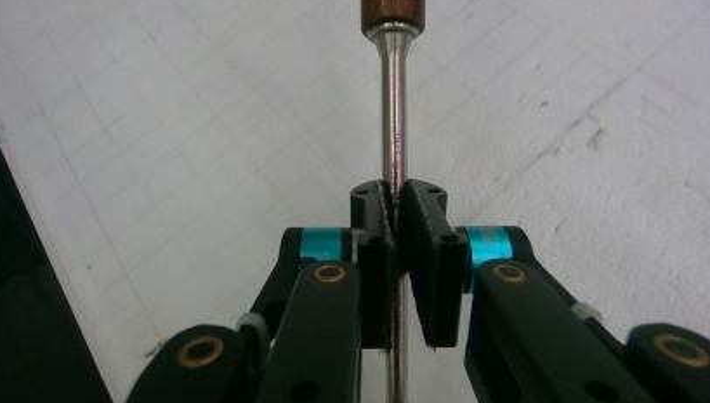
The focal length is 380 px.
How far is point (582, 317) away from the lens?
0.061 metres

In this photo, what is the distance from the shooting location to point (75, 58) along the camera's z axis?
0.709 feet

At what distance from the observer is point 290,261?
0.078 meters

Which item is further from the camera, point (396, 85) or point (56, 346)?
point (56, 346)

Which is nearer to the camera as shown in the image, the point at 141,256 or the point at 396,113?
the point at 396,113

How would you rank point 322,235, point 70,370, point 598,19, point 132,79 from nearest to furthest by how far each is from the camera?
point 322,235
point 70,370
point 598,19
point 132,79

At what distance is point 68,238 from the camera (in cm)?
17.2

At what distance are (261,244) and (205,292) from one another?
2.9 cm

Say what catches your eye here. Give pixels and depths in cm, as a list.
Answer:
- thin metal shaft (391, 105): 9.2 cm
- handle (391, 11): 8.7 cm

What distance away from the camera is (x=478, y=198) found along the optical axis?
149 mm

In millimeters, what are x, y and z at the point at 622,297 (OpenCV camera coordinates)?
(92, 33, 128)

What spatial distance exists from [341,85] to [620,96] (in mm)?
120

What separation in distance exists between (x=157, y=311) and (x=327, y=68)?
0.132 metres

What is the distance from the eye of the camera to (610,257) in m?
0.134

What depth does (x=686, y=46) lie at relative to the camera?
15.9 centimetres

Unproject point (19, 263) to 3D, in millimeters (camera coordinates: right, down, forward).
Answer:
(-152, 28, 171)

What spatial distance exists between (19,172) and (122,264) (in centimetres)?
8.7

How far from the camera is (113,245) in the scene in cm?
16.7
